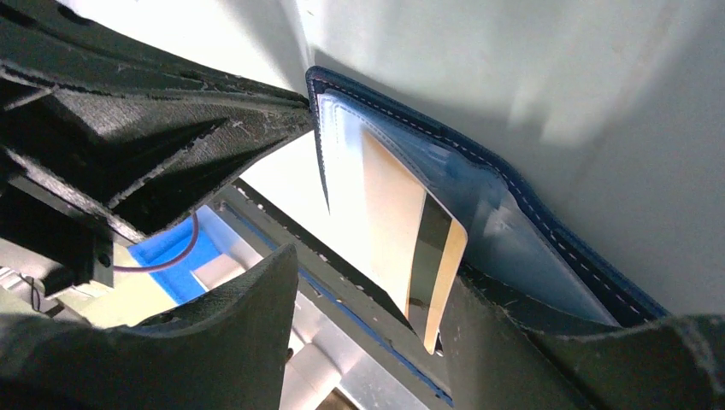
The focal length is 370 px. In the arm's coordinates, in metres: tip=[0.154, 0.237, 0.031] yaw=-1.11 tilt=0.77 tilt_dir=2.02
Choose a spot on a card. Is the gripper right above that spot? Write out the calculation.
Card: at (397, 231)
Going straight down, the gripper lands at: (373, 241)
Offset right in the image ~ 0.011 m
Offset up in the image ~ 0.018 m
Image right, in the arm's axes = (cos(yaw), sin(yaw)) = (cos(-1.11), sin(-1.11)) = (0.445, -0.896)
Image up, in the arm's axes = (-sin(yaw), cos(yaw)) = (0.896, 0.445)
Move = offset right * image right + offset up * image up = 0.011 * (0.445, -0.896) + 0.018 * (0.896, 0.445) = (0.021, -0.002) m
New position = tip + move = (0.154, 0.237) + (0.021, -0.002) = (0.175, 0.235) m
Distance to move = sqrt(0.021**2 + (-0.002)**2) = 0.021 m
Lined up (within 0.02 m)? 0.021 >= 0.02, so no
